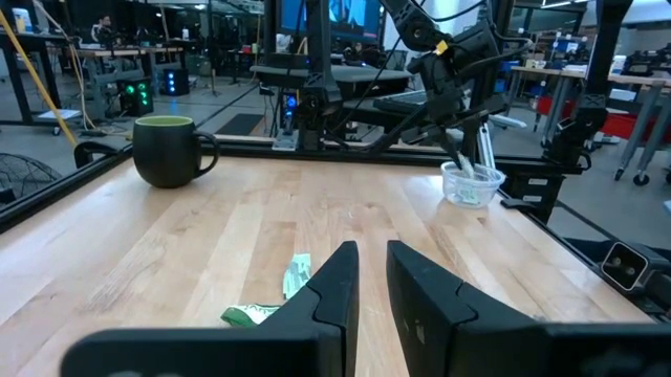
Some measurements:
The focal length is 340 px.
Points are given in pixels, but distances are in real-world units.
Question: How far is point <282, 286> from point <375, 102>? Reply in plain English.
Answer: It's about 81.0 cm.

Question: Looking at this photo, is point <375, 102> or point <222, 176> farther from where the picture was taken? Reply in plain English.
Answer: Looks like point <375, 102>.

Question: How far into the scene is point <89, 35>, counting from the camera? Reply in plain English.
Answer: The depth is 328.4 cm.

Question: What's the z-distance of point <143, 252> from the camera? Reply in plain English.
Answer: About 39.0 cm from the camera.

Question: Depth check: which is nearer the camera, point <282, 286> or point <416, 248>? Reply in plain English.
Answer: I'd say point <282, 286>.

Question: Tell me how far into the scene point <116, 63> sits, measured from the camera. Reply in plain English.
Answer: Close to 372.9 cm.

